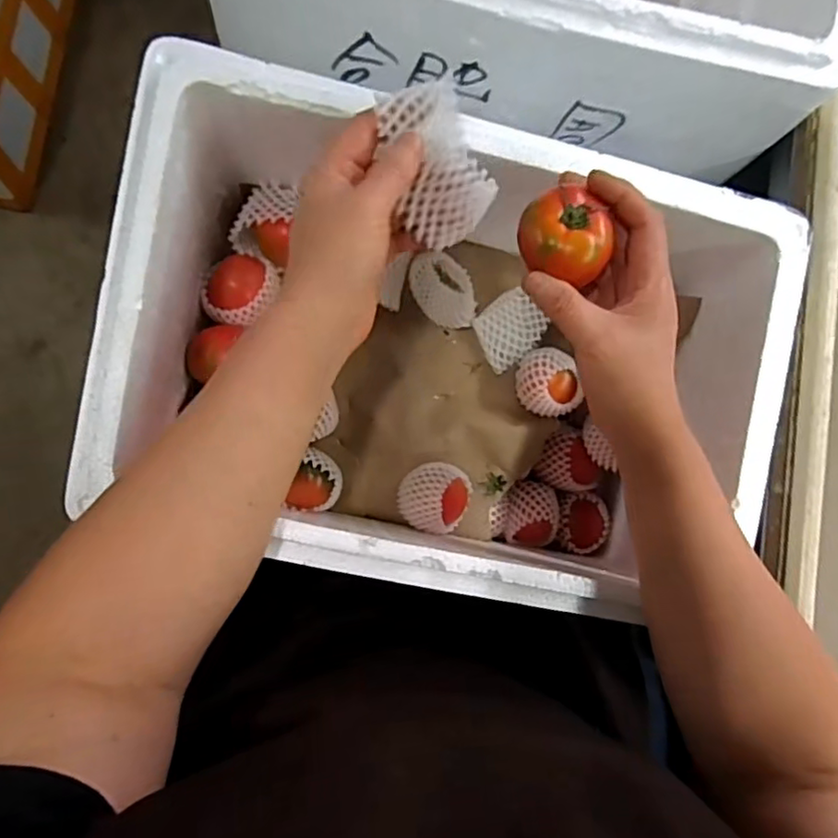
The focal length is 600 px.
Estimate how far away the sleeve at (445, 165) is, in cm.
35.6
